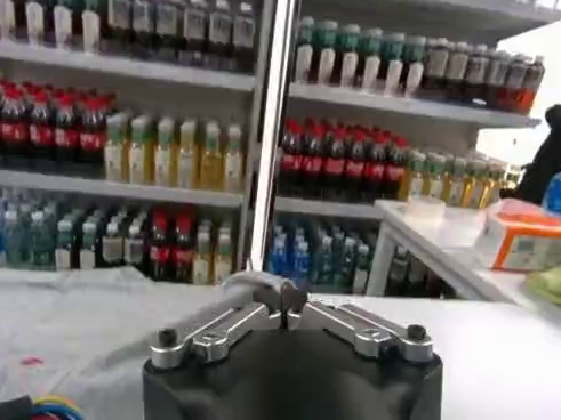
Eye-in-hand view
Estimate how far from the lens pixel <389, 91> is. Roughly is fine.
1.23 meters
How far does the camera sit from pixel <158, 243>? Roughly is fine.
1.20 meters
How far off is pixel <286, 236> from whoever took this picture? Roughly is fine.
1.35 meters
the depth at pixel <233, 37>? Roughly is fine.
1.13 meters
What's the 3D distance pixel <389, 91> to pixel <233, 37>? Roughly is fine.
0.52 meters
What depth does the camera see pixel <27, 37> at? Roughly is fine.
1.05 meters
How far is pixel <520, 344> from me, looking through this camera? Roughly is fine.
0.45 meters
